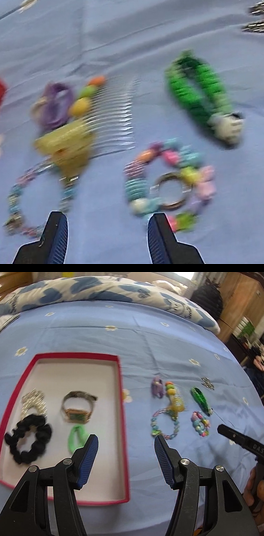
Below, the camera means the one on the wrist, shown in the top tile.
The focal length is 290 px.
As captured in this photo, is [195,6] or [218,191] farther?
[195,6]

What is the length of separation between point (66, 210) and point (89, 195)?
0.021 metres

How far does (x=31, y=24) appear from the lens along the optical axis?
15.49 inches

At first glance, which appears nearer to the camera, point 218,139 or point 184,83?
point 218,139

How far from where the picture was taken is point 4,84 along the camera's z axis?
333 millimetres

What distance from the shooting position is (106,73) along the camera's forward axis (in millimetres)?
268

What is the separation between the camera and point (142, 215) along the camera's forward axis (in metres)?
0.178

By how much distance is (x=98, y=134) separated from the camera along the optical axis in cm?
22.7

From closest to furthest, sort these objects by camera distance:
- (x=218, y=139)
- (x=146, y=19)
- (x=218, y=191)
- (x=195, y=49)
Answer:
(x=218, y=191) < (x=218, y=139) < (x=195, y=49) < (x=146, y=19)

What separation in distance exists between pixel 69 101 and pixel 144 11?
0.436 ft

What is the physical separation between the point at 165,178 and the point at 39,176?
0.349 feet

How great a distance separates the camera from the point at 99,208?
0.191 meters

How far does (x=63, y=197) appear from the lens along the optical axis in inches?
8.15

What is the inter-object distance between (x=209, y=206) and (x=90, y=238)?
0.263 ft

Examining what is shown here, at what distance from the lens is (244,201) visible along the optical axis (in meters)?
0.157

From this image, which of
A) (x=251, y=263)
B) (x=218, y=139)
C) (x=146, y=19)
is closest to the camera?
(x=251, y=263)

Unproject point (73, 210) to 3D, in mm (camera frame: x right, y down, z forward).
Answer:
(-41, 56, 198)

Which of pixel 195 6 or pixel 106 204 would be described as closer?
pixel 106 204

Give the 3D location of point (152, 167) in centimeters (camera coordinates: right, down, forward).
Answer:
(1.4, 2.4, 19.4)

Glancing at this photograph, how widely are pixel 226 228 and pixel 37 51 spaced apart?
0.990 feet

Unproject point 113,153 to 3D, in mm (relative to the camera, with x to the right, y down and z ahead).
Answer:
(-14, 16, 213)

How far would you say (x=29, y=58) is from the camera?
342mm

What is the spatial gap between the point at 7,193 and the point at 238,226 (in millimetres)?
187
